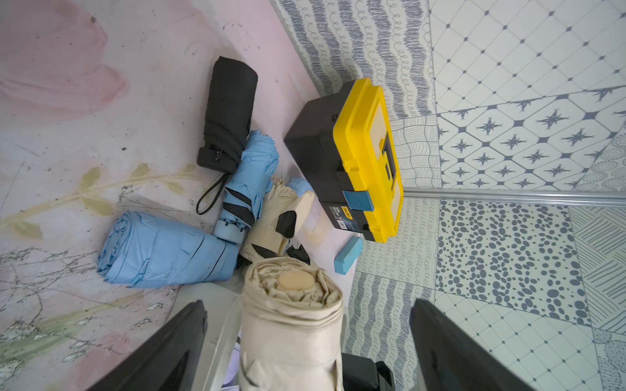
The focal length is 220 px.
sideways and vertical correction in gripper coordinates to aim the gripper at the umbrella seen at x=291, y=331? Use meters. Go 0.009 metres to the left and 0.028 metres down.
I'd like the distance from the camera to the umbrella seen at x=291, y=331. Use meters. About 0.117 metres from the camera.
